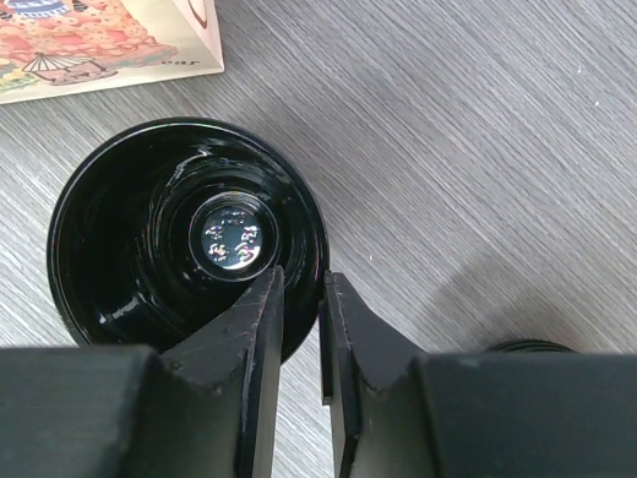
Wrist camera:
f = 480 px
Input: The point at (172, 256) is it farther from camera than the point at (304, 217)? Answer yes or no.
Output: Yes.
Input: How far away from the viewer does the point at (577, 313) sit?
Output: 281 millimetres.
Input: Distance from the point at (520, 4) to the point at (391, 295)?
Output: 180 millimetres.
